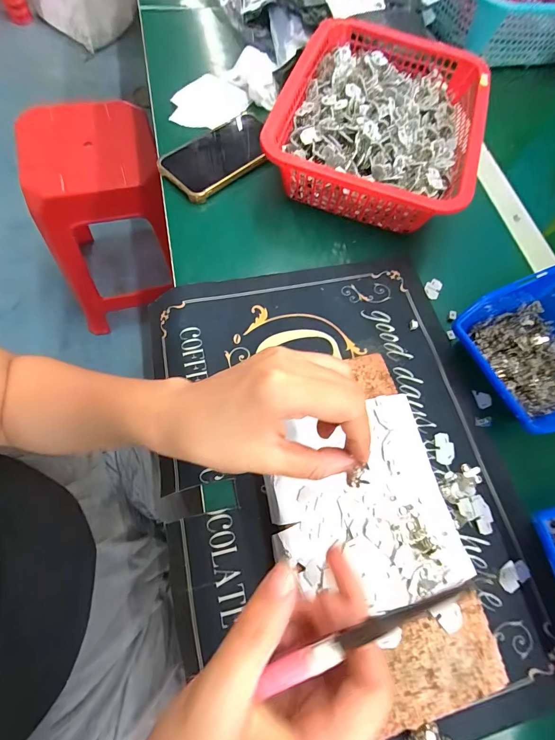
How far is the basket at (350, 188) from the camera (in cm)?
40.9
